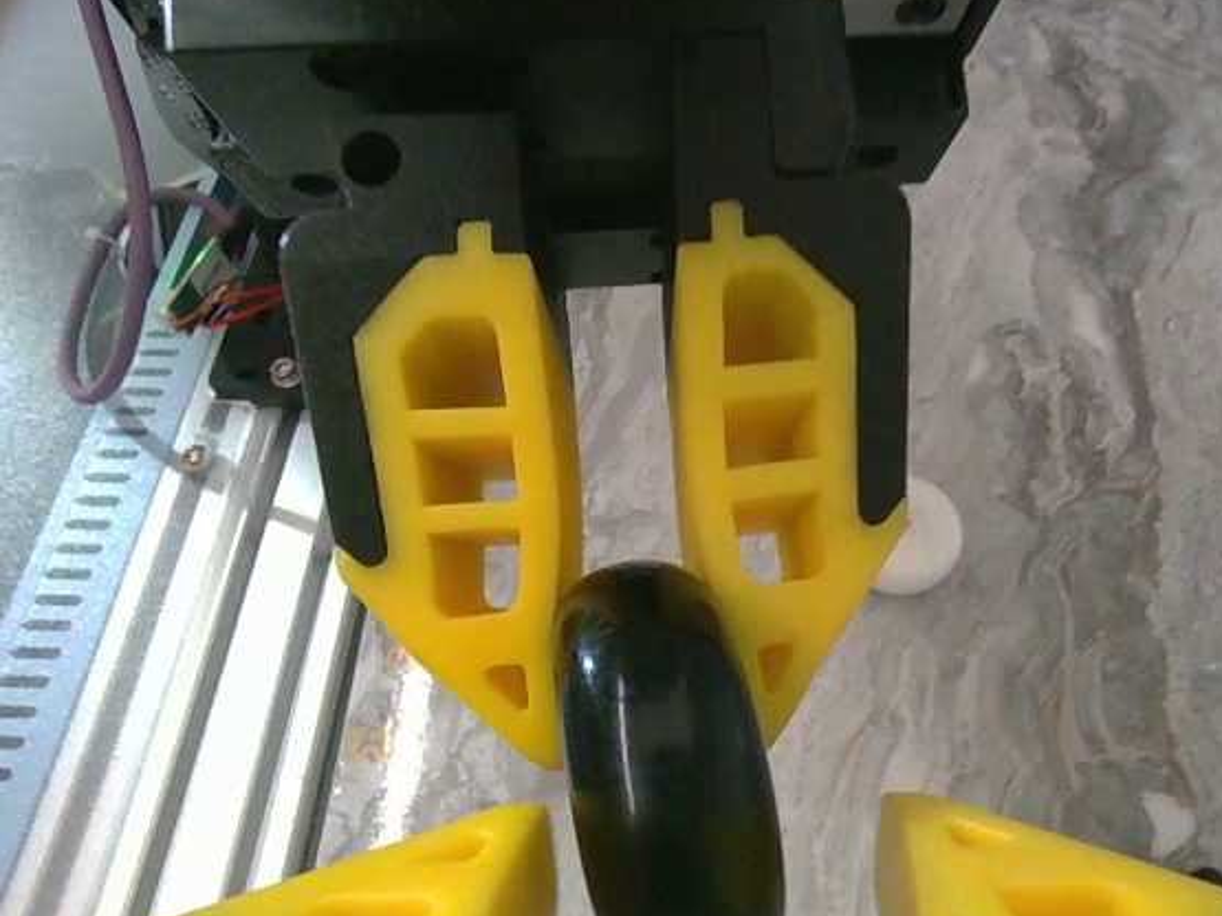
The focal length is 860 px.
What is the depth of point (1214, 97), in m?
0.487
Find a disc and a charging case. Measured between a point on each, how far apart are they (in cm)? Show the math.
Disc: pixel (672, 804), depth ≈ 8.1 cm
Charging case: pixel (925, 540), depth ≈ 32.8 cm
Difference across the image ≈ 8.8 cm
Depth difference = 32.8 - 8.1 = 24.7 cm
Straight-line distance = sqrt(difference across the image^2 + depth difference^2) = sqrt(8.8^2 + 24.7^2) = 26.2 cm
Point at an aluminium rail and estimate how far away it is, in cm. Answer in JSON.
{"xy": [155, 626], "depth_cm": 32.4}
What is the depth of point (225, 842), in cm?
28.8
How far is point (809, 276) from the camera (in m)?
0.095
